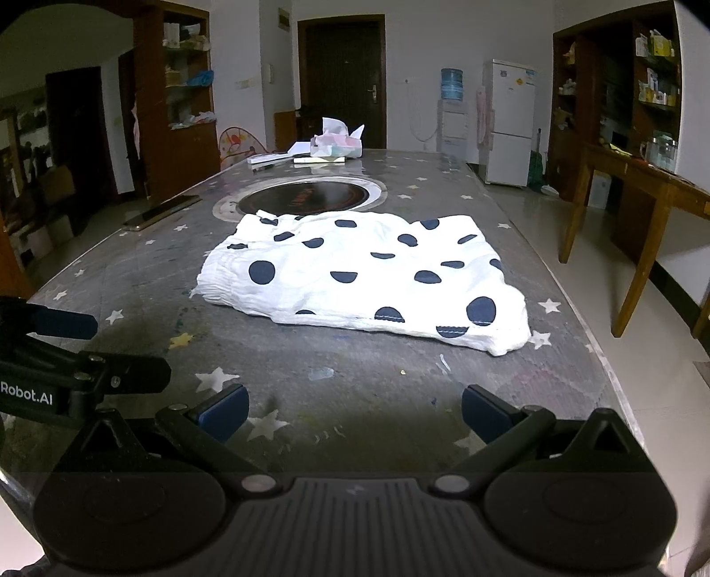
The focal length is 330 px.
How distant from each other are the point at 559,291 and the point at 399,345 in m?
0.19

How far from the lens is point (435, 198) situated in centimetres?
53.8

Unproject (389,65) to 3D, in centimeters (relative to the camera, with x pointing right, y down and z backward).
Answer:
(42.8, -288.7, -316.4)

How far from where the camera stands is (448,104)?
322.8cm

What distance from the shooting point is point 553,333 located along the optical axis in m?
0.24

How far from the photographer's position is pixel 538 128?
306.9cm

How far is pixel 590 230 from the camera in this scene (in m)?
2.31

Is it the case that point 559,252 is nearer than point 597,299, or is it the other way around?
point 597,299

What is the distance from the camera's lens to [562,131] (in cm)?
289.7

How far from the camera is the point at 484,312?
8.31 inches

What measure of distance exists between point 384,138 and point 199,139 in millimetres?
2217

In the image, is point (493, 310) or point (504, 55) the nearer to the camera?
point (493, 310)

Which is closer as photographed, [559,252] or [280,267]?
[280,267]

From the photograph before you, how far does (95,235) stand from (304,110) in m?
2.83

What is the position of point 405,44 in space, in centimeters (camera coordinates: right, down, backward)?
(61.1, -309.3, -295.1)

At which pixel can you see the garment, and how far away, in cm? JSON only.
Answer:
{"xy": [368, 275], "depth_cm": 25.1}

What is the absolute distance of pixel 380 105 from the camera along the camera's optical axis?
353.1cm

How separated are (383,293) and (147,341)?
0.20 m
